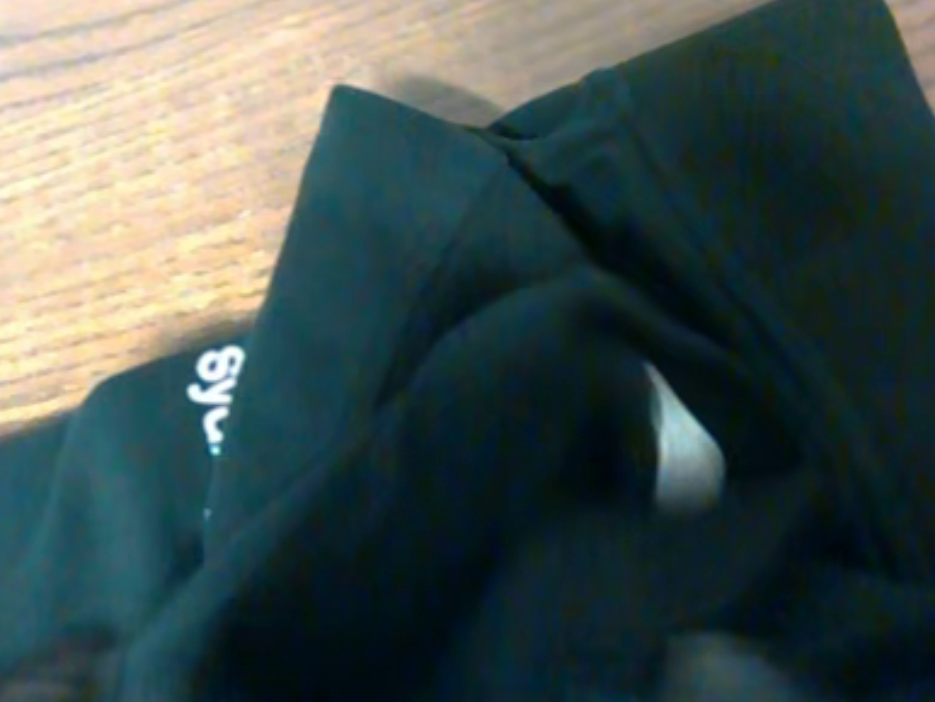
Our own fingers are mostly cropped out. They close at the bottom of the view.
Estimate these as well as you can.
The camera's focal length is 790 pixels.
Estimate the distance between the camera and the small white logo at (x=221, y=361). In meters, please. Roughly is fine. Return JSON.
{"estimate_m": 0.19}
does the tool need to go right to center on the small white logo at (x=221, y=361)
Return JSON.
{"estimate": false}
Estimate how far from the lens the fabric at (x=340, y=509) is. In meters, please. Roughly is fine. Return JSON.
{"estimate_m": 0.15}
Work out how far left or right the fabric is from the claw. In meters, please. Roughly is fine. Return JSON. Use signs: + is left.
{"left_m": 0.01}
